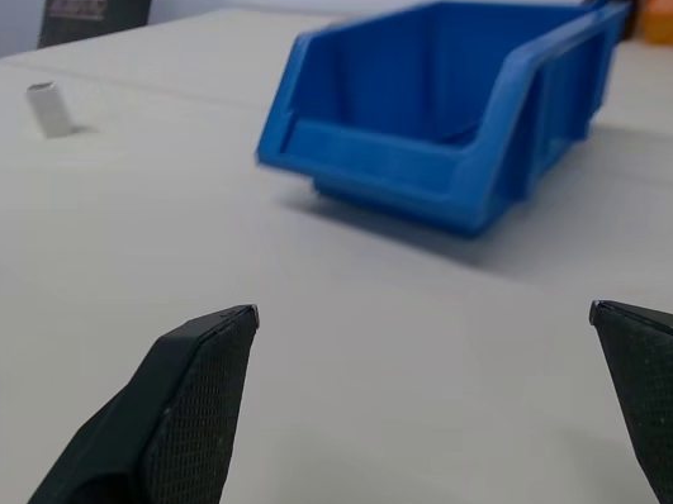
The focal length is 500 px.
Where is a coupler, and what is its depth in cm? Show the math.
Pixel: (51, 109)
Edges: (36, 119), (64, 103)
Size in the image = sqrt((64 - 36)**2 + (119 - 103)**2) = 32 px
Real size ~ 2.3 cm
Distance = focal length * real size / size in the image = 500 * 2.3 / 32 = 35.9 cm
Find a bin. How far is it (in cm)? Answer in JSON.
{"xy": [445, 91], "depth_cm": 33.5}
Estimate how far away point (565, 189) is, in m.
0.257
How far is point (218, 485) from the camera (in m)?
0.079
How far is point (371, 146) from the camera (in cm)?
21.2
